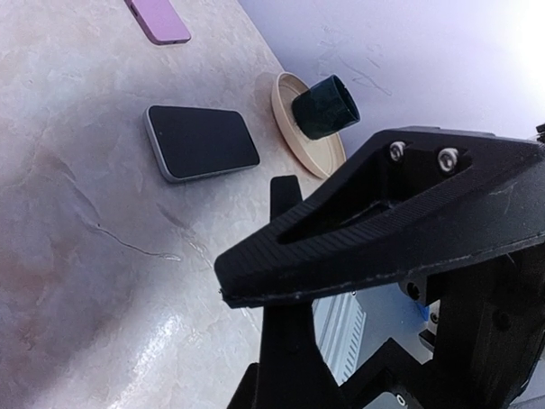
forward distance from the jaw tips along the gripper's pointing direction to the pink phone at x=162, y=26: 12 in
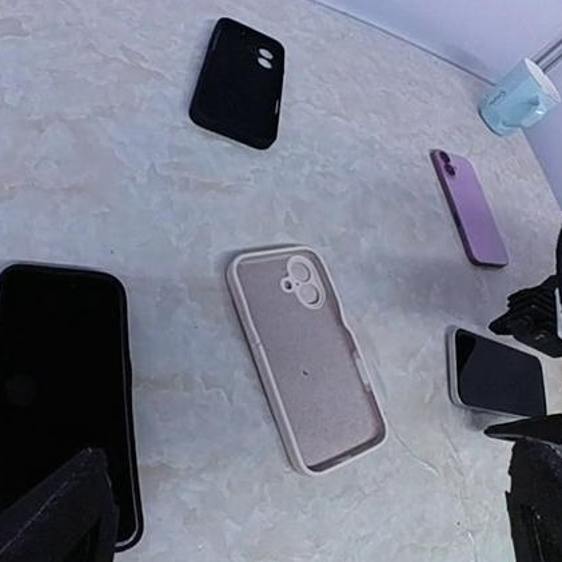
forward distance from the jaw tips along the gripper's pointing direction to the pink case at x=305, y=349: 7 in
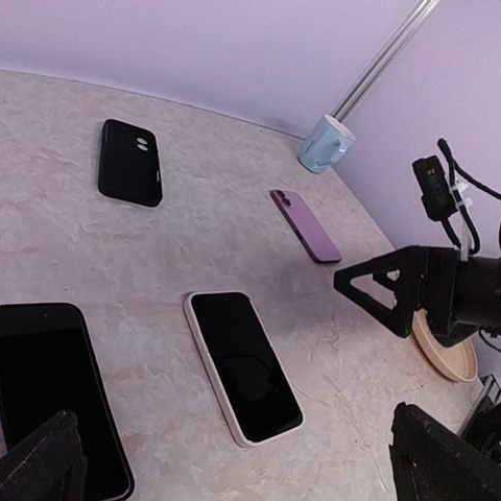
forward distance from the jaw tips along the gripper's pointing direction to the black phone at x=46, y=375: 4 in
